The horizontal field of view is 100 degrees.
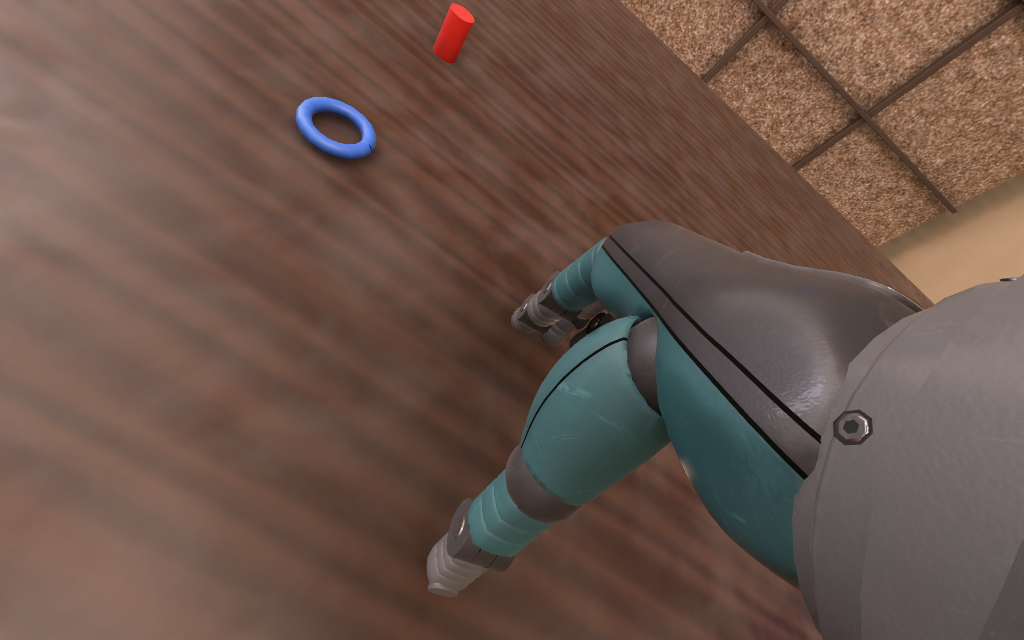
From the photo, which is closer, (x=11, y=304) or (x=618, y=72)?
(x=11, y=304)

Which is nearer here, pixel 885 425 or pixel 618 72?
pixel 885 425

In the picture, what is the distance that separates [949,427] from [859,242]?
106.0 cm

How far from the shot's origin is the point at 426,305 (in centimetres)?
22.7

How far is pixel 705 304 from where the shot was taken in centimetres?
7.5

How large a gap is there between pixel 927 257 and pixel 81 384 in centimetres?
240.6

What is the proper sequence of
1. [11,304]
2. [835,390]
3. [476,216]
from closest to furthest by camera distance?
1. [835,390]
2. [11,304]
3. [476,216]

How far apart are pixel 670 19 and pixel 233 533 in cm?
184.9

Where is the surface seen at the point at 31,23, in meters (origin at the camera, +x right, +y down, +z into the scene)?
(-0.209, -0.129, 0.187)

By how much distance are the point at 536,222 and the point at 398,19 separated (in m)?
0.204

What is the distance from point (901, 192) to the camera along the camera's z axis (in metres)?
1.641

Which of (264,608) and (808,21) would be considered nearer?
(264,608)

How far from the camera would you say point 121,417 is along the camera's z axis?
141 mm

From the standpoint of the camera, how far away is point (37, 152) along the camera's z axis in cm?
16.4

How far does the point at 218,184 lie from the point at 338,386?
0.110 meters

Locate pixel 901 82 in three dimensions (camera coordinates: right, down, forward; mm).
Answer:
(1286, -784, 1417)

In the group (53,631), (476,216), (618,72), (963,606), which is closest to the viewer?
(963,606)

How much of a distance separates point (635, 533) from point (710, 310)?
197 mm

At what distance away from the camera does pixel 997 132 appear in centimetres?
143.4

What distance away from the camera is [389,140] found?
0.892ft

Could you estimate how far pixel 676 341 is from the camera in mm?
76

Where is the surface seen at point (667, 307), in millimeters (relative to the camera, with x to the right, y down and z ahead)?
(31, -2, 84)

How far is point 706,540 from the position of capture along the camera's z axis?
25.4 centimetres
